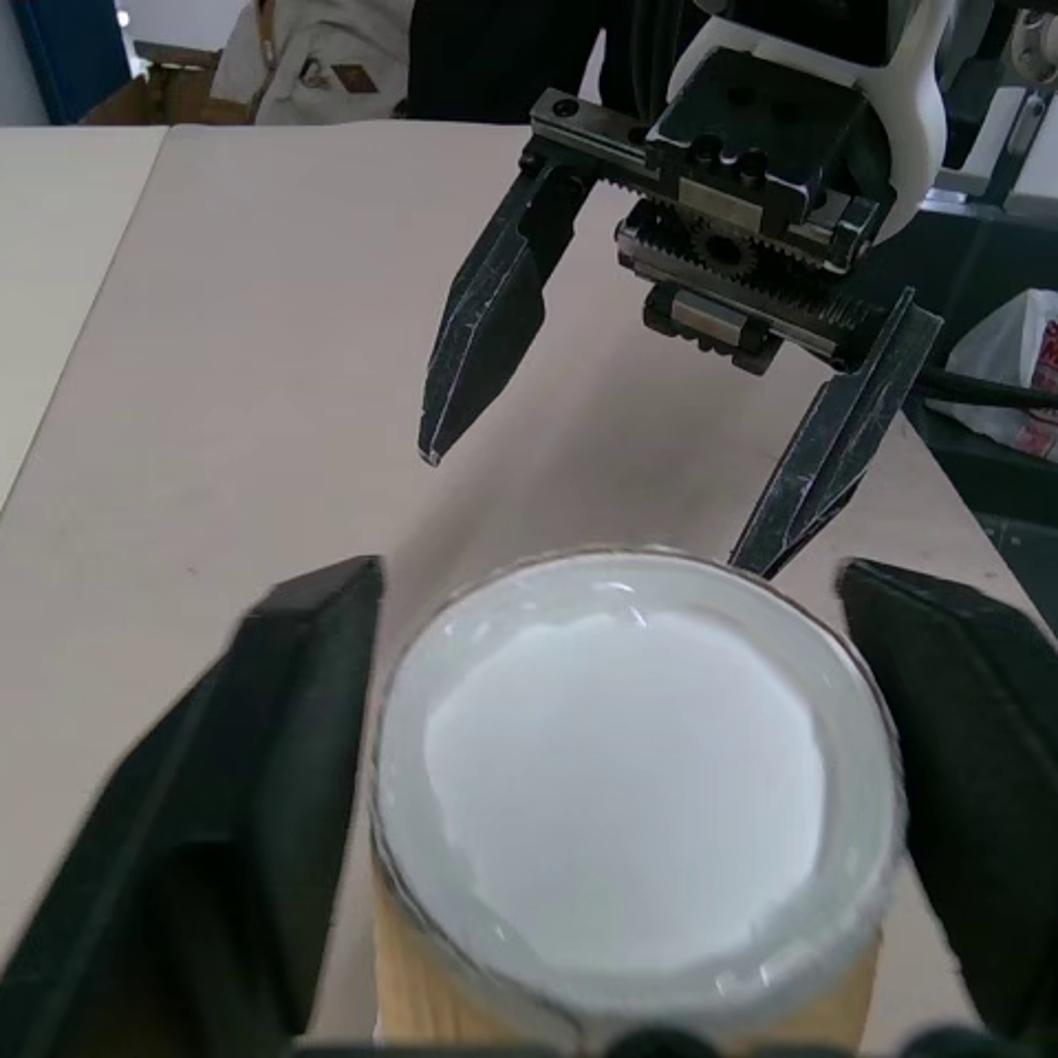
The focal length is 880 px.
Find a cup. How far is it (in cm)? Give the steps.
Pixel: (635, 799)
Edges: (371, 800), (902, 800)
Apparent span = 902 - 371 = 531 px
Actual span ≈ 4.6 cm
Distance = focal length · actual span / apparent span = 880 · 4.6 / 531 = 7.6 cm
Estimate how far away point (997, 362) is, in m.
1.081
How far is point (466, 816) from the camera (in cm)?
7.4
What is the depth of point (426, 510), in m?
0.331
